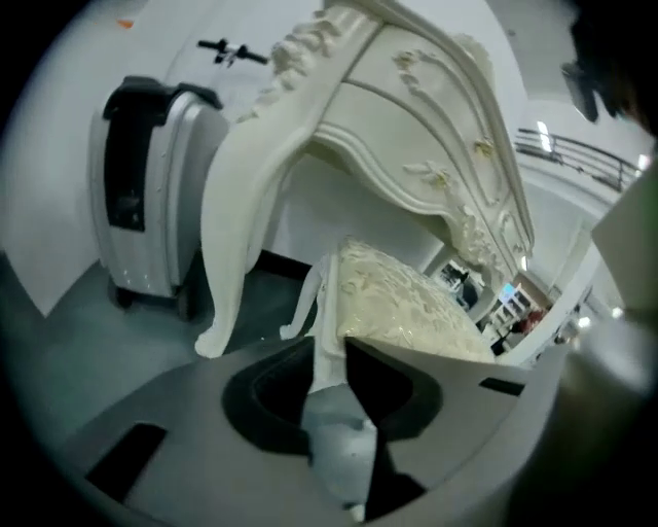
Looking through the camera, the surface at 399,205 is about 0.180 m away.
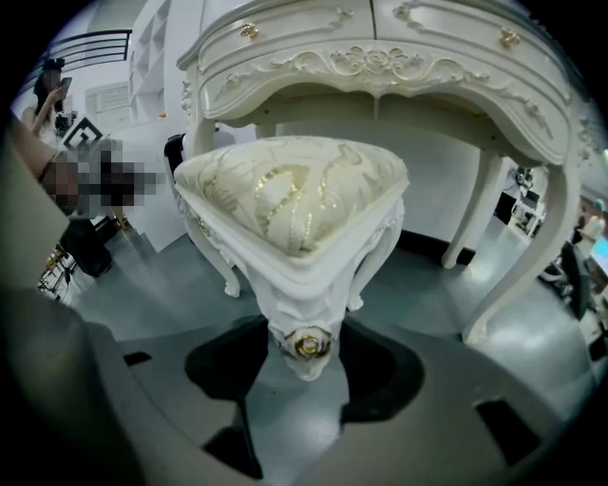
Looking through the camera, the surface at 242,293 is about 0.471 m away.
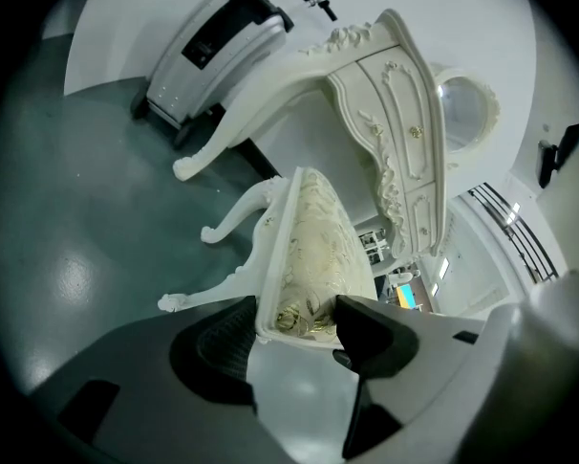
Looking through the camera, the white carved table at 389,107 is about 0.212 m away.
